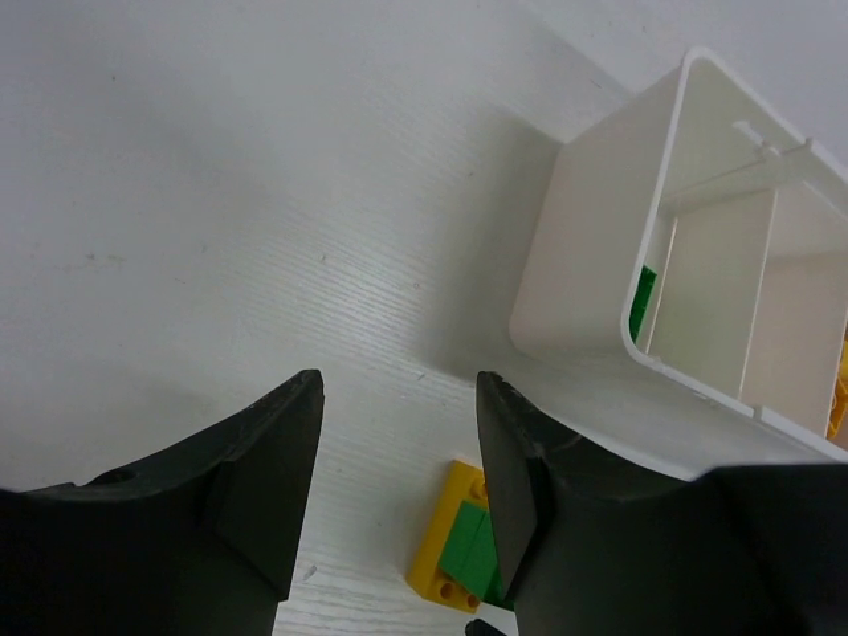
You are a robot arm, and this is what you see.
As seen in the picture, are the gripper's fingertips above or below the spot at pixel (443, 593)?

Above

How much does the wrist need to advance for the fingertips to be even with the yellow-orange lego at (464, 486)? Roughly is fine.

14 mm

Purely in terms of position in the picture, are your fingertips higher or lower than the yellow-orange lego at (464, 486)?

Higher

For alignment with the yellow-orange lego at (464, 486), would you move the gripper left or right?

Right

